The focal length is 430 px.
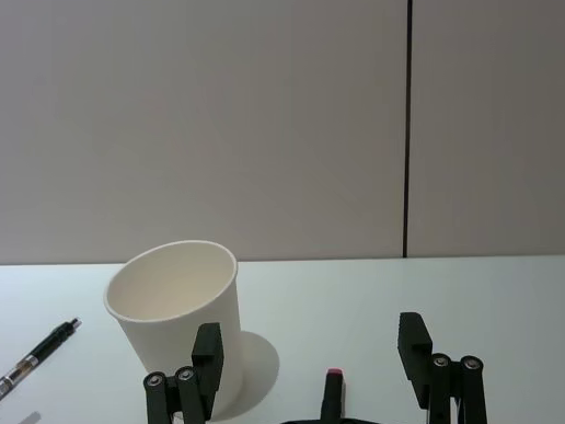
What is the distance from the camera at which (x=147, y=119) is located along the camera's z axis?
0.424 m

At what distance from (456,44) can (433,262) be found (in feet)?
0.713

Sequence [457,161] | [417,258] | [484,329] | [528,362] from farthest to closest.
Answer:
1. [417,258]
2. [457,161]
3. [484,329]
4. [528,362]

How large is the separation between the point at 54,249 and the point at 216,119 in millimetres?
270

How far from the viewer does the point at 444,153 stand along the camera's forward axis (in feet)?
1.321

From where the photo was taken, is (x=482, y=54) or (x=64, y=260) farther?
(x=64, y=260)

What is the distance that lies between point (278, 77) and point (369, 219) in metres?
0.173

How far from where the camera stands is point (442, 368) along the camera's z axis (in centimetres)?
14.2

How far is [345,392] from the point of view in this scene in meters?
0.331

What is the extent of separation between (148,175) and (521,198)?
38.0 cm

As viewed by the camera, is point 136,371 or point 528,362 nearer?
point 528,362

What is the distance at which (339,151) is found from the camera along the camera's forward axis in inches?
16.37

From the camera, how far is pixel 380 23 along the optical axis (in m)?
0.352

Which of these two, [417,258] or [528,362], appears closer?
[528,362]

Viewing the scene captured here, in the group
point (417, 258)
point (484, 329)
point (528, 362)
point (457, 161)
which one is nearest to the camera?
point (528, 362)

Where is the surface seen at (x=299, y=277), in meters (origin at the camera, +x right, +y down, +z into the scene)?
(0.018, 0.069, 0.456)

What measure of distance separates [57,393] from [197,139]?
0.255 meters

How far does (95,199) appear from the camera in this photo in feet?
1.576

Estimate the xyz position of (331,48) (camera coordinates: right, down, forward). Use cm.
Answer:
(4.2, -14.0, 36.7)

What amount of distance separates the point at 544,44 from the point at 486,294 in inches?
8.80

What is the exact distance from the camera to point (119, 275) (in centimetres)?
31.1

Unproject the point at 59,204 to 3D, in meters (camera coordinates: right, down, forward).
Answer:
(-0.248, -0.009, 0.489)

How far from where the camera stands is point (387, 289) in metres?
0.424
